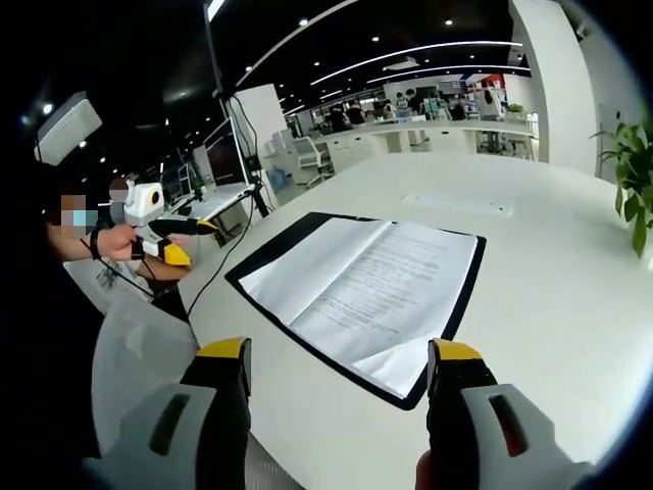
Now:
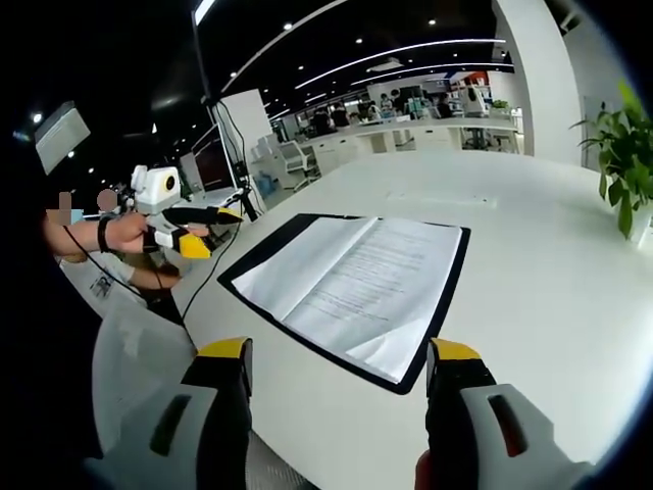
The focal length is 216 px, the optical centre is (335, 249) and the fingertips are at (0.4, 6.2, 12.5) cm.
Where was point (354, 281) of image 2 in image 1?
[365, 288]
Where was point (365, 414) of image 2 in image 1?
[368, 428]
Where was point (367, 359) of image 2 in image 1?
[374, 373]
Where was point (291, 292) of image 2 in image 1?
[299, 296]
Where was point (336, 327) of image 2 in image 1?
[343, 336]
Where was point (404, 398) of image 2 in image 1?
[409, 413]
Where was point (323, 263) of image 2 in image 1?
[334, 267]
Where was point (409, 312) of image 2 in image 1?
[420, 325]
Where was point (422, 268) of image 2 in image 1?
[436, 278]
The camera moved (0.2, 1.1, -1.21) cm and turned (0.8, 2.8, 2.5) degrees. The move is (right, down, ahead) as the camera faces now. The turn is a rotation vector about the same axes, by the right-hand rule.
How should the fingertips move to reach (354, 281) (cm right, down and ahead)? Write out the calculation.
Match in image 1: (365, 288)
Lens distortion: small
Corrected for the turn = (365, 288) rotated by (-0.8, -2.8, -2.5) degrees = (356, 290)
Parallax in y = 290 - 281 = 9 px, too small to triangulate
Depth ≈ 32.4 cm
Right of the camera = (x - centre x) × depth / focal length = (354 - 335) × 32.4 / 216 = 2.9 cm
Down from the camera = (y - centre y) × depth / focal length = (281 - 249) × 32.4 / 216 = 4.8 cm
Offset = (right, down, depth) - fingertips = (2.9, 4.8, 32.4) - (0.4, 6.2, 12.5) = (2.5, -1.4, 19.9) cm
If I closed now, would that point be between the fingertips? no
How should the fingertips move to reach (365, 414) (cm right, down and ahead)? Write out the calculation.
Match in image 1: (368, 428)
Lens distortion: too large to triangulate
Depth ≈ 16.6 cm
Right of the camera ≈ 3.0 cm
Down from the camera ≈ 16.4 cm
Offset = (right, down, depth) - fingertips = (3.0, 16.4, 16.6) - (0.4, 6.2, 12.5) = (2.6, 10.2, 4.1) cm
If I closed now, would that point be between the fingertips? no
